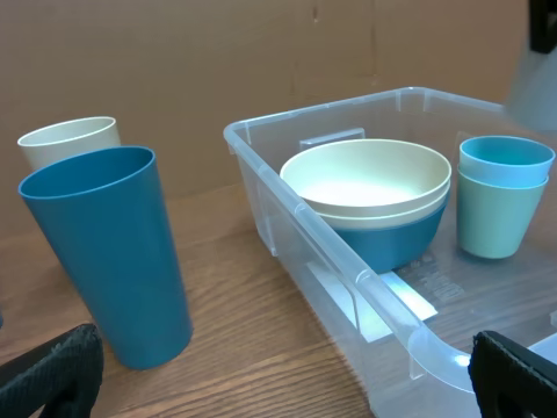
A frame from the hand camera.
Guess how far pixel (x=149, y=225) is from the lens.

Looks like 26.5 centimetres.

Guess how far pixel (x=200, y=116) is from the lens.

Looks like 56.9 centimetres.

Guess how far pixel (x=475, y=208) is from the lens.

Looks like 34.5 centimetres.

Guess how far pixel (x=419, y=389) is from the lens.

Looks like 18.4 centimetres.

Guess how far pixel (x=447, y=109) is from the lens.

Looks like 45.1 centimetres.

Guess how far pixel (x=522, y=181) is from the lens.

Looks like 31.3 centimetres.

